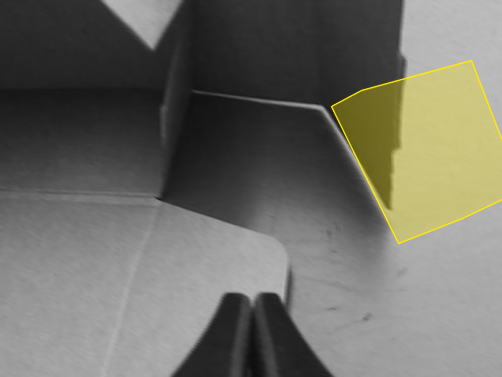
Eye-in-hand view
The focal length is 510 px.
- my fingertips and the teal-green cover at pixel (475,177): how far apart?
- Approx. 242 millimeters
